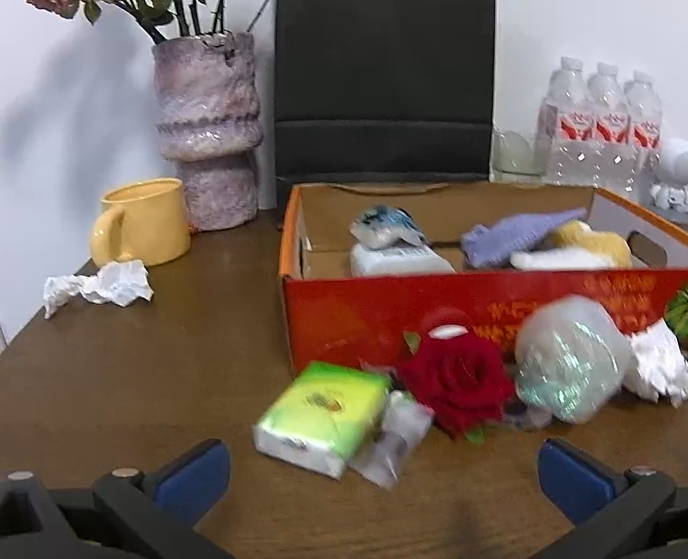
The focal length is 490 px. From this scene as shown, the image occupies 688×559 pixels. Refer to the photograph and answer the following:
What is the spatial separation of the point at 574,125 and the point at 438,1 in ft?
0.867

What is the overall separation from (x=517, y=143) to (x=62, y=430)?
64.5 centimetres

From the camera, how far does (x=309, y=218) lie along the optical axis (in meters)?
0.491

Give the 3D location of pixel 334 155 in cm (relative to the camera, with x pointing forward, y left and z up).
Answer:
(56.4, 1.3, 14.7)

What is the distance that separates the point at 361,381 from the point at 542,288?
0.123m

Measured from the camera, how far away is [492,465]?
9.02 inches

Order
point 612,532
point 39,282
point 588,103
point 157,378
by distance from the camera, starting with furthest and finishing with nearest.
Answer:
point 39,282 → point 588,103 → point 157,378 → point 612,532

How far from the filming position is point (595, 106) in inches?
23.88

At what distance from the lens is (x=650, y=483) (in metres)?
0.077

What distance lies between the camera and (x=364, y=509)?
0.210 meters

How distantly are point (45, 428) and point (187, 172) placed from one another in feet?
1.262

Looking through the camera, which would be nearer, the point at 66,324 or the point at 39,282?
the point at 66,324

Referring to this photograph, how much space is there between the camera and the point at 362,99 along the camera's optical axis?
0.540m

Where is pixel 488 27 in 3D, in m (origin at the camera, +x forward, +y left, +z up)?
(0.500, -0.162, 0.301)

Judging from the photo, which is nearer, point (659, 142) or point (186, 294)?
point (186, 294)

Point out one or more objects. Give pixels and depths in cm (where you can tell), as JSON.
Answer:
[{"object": "black paper bag", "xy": [385, 77], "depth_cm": 53.1}, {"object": "yellow mug", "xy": [141, 221], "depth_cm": 48.1}, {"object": "green tissue pack", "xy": [323, 415], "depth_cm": 24.2}, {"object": "clear plastic bag", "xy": [570, 363]}, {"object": "crumpled tissue", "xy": [102, 286], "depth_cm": 42.6}, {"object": "open red cardboard box", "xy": [508, 305], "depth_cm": 28.2}]

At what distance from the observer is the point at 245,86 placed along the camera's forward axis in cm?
54.9

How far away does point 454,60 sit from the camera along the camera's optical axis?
0.520 m
